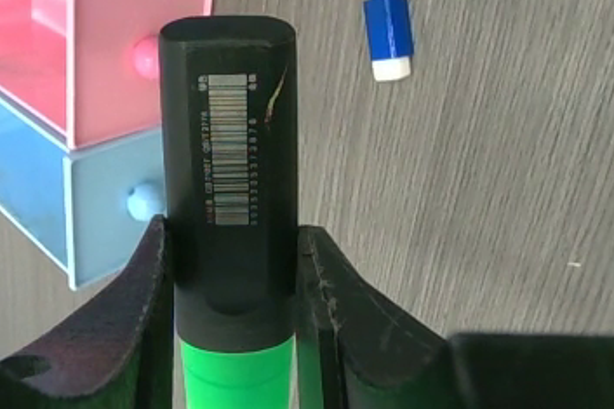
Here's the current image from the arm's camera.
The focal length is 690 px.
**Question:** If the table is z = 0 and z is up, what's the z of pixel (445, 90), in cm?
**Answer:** 0.0 cm.

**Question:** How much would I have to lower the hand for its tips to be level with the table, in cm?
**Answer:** 12.7 cm.

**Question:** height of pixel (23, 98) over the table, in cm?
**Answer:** 7.0 cm.

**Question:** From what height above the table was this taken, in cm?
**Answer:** 22.3 cm.

